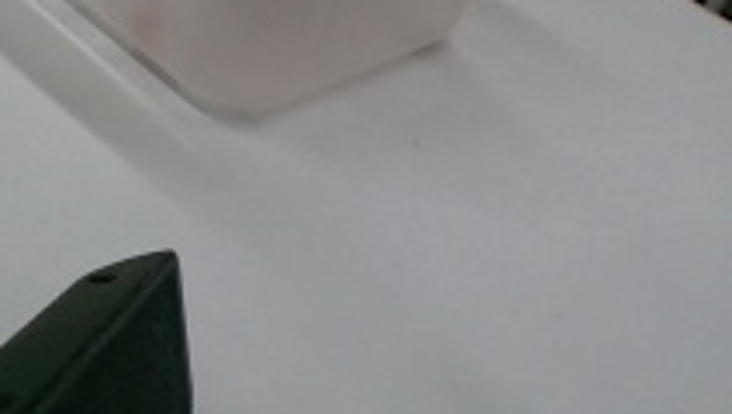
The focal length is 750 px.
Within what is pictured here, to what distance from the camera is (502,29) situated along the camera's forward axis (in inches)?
13.43

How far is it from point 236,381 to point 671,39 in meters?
0.30

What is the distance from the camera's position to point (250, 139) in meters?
0.24

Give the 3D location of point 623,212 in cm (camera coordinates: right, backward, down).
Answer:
(9.2, -26.2, 0.2)

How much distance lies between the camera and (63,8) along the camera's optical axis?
0.887 ft

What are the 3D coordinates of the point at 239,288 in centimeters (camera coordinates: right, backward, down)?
(-3.2, -19.8, 2.1)

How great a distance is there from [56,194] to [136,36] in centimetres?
6.6

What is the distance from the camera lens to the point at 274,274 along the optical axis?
0.20m

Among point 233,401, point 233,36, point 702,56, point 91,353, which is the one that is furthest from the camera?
point 702,56

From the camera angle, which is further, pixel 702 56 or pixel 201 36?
pixel 702 56

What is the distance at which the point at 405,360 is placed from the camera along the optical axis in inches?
7.58

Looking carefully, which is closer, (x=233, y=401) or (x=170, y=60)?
(x=233, y=401)

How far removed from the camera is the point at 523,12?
36.0cm

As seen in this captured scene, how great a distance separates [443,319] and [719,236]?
4.94 inches

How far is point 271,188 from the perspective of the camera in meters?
0.23

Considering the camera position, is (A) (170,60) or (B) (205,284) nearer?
(B) (205,284)

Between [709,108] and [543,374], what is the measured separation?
19.6 centimetres

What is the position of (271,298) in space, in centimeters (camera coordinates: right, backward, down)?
(-2.4, -19.8, 2.4)

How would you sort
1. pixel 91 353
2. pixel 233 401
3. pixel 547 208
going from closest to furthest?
pixel 91 353 → pixel 233 401 → pixel 547 208

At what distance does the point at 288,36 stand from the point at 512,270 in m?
0.10

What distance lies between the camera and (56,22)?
0.26 m

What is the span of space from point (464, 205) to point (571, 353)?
0.06m

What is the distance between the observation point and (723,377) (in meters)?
0.21
